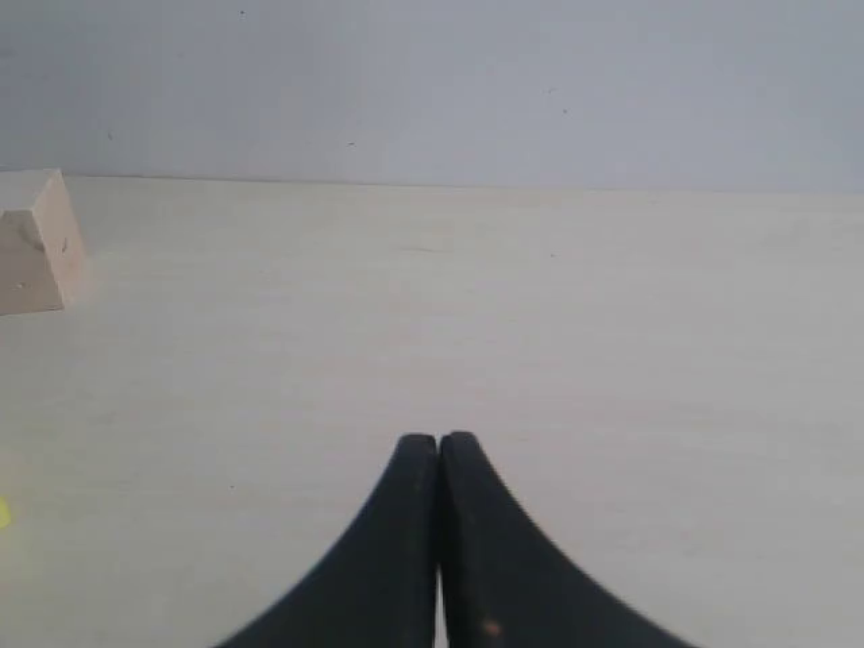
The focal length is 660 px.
Query: How far laterally do the gripper fingers have to travel to be aligned with the large pale wood cube? (Unit: mm) Tell me briefly.
Result: 268 mm to the left, more or less.
Query: How far to go forward till I'm level with the large pale wood cube? (Unit: mm) Tell me briefly.
Result: Around 356 mm forward.
